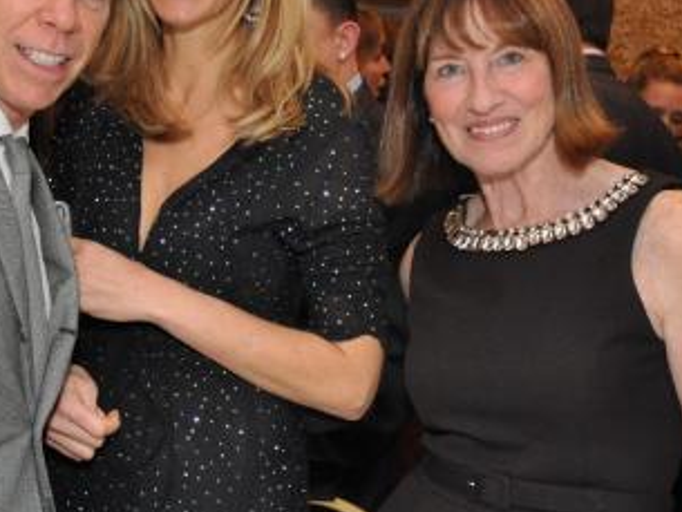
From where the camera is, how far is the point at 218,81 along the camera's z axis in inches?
81.3

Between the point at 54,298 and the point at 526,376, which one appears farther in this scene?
the point at 526,376

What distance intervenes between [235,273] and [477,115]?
42cm

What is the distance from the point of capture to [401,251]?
9.96ft

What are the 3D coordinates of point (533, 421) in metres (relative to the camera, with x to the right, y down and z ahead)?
(0.26, 0.22, 2.00)

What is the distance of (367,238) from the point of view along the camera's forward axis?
201 cm

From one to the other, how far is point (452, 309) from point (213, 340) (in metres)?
0.42

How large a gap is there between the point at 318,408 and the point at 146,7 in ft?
2.02

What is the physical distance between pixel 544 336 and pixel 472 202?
13.5 inches

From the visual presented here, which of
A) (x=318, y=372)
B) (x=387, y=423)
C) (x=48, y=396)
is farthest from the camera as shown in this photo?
(x=387, y=423)

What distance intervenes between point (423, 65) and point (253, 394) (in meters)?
0.58

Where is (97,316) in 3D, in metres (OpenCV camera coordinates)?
(-0.31, 0.08, 1.85)

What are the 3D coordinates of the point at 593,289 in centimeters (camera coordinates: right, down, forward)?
(34, 4, 201)

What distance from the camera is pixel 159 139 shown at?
203 cm

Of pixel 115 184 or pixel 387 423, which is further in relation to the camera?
pixel 387 423

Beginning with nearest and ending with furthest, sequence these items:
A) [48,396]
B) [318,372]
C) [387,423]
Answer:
[48,396] → [318,372] → [387,423]

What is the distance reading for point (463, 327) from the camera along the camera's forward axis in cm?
209

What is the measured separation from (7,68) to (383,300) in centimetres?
64

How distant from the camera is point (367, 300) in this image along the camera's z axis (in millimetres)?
1980

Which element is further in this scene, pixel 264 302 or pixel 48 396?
pixel 264 302

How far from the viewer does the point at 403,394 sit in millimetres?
2582

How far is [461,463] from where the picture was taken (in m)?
2.07

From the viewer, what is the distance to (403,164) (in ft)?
7.57
